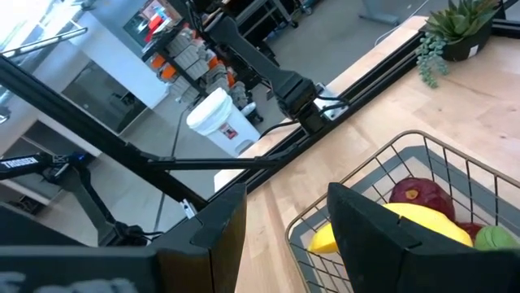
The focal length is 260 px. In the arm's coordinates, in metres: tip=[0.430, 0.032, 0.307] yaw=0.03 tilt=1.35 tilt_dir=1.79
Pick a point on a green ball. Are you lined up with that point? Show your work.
Green ball: at (493, 238)
Going straight down, the gripper lands: below the image
Error right in the image: about 0.071 m
Error up in the image: about 0.058 m
Image right, in the arm's axes = (cos(yaw), sin(yaw)) = (cos(0.03), sin(0.03)) = (1.000, 0.030)
Image up, in the arm's axes = (-sin(yaw), cos(yaw)) = (-0.030, 1.000)
Move = error right * image right + error up * image up = 0.071 * (1.000, 0.030) + 0.058 * (-0.030, 1.000) = (0.069, 0.060) m
Goal = tip + move = (0.430, 0.032) + (0.069, 0.060) = (0.499, 0.092) m
Length of the move = sqrt(0.069^2 + 0.060^2) = 0.091 m
Lined up (within 0.02 m)? 0.091 >= 0.02, so no
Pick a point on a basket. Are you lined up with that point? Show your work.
Basket: at (416, 155)
Going straight down, the gripper lands: below the image
Error right in the image: about 0.066 m
Error up in the image: about 0.269 m
Image right, in the arm's axes = (cos(yaw), sin(yaw)) = (cos(0.03), sin(0.03)) = (1.000, 0.030)
Image up, in the arm's axes = (-sin(yaw), cos(yaw)) = (-0.030, 1.000)
Move = error right * image right + error up * image up = 0.066 * (1.000, 0.030) + 0.269 * (-0.030, 1.000) = (0.058, 0.271) m
Goal = tip + move = (0.430, 0.032) + (0.058, 0.271) = (0.488, 0.303) m
Length of the move = sqrt(0.058^2 + 0.271^2) = 0.277 m
Lined up (within 0.02 m)? 0.277 >= 0.02, so no
